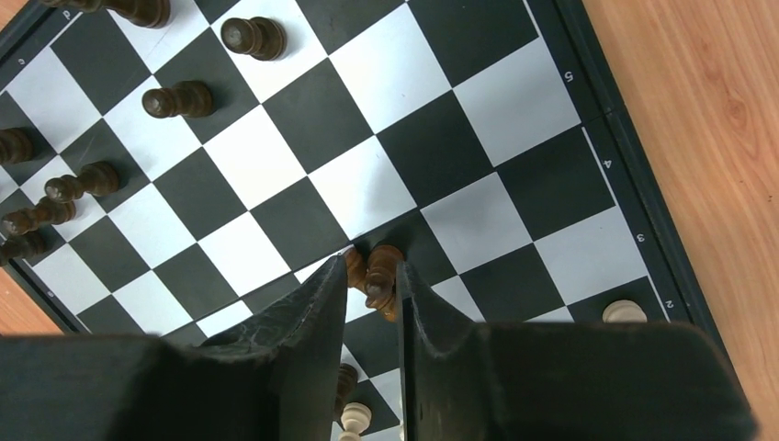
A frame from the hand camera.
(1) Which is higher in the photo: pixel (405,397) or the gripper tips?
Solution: The gripper tips
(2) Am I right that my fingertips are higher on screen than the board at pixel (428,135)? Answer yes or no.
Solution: No
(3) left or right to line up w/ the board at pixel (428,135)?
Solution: Right
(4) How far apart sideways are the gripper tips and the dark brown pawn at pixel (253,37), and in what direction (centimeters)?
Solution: Left 4.0 cm
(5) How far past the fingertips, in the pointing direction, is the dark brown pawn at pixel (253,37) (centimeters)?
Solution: 5.1 cm
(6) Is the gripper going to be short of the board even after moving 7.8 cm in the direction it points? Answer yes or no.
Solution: No
